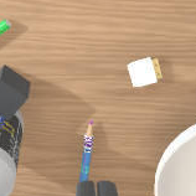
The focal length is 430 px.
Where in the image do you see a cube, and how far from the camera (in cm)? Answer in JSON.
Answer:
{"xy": [6, 93], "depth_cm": 42.5}

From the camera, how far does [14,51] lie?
1.443ft

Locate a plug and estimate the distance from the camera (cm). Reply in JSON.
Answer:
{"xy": [144, 72], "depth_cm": 45.3}

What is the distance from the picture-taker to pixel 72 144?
50.5 centimetres

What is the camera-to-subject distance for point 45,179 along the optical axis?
529 mm

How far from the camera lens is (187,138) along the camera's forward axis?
442 mm

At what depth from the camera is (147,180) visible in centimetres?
53.9

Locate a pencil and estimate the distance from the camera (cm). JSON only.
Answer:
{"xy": [87, 153], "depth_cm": 50.1}

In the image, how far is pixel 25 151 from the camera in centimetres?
50.6
